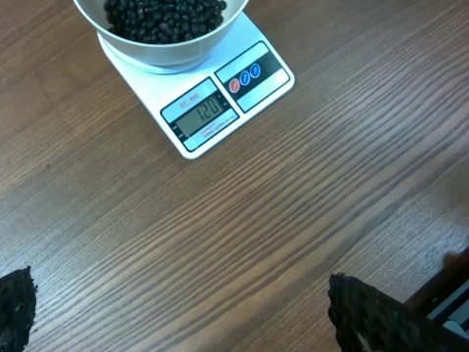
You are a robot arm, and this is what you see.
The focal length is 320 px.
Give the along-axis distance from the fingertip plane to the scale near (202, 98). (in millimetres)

Roughly 267 mm ahead of the tips.

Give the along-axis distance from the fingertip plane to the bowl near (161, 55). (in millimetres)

Roughly 221 mm ahead of the tips.

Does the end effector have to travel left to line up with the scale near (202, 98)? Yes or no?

No

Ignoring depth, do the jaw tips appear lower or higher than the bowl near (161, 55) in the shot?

The jaw tips are lower in the shot.

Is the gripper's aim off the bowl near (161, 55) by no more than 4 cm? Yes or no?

No

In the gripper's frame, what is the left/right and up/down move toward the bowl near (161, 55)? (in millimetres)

You'd move 24 mm left and 46 mm up.

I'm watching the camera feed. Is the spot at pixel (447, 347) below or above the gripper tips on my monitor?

In the picture, the spot at pixel (447, 347) is below the gripper tips.

